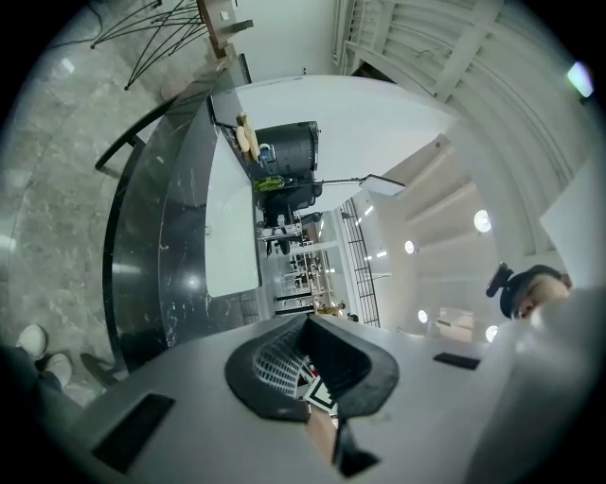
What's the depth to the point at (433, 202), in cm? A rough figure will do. I'd say 463 cm.
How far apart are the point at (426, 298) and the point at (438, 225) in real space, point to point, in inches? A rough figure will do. It's about 128 in.
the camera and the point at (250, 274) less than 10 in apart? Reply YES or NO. NO.
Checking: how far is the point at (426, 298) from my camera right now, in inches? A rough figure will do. Estimated at 200 in.
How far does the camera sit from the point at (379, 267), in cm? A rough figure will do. Approximately 663 cm.
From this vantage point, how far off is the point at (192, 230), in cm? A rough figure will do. Depth: 20 cm.
